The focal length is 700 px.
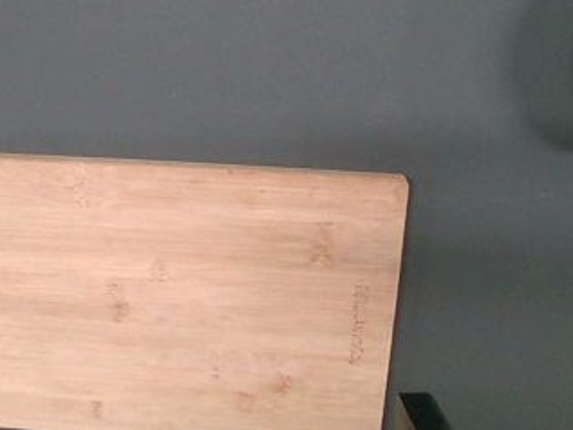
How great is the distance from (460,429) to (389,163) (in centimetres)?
23.6

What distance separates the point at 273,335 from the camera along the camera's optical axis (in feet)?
1.806

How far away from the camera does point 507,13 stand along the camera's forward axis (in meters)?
0.479

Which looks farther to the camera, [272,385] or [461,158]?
[272,385]

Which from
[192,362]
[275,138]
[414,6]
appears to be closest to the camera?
[414,6]

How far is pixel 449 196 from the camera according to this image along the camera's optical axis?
0.524m

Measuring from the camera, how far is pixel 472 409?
58.7cm

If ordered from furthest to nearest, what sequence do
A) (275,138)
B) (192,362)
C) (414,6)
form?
(192,362), (275,138), (414,6)

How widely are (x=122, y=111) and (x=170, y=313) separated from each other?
161 millimetres

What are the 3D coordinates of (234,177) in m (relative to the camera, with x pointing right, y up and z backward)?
(-0.039, 0.027, -0.507)

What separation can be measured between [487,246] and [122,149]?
282 mm

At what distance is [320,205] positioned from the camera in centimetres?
51.3

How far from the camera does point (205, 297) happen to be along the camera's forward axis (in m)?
0.540

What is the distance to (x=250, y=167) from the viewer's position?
513 millimetres

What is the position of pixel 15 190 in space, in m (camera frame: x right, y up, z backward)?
(-0.204, 0.018, -0.512)

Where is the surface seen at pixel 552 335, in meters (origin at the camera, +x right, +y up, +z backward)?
(0.205, -0.093, -0.563)

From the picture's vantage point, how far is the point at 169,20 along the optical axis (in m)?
0.480

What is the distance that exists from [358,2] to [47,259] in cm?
29.9

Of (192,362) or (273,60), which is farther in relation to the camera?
(192,362)

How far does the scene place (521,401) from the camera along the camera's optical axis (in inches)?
22.99

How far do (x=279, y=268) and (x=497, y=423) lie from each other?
8.97 inches

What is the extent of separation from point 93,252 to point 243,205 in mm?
122

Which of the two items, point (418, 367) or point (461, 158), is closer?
point (461, 158)
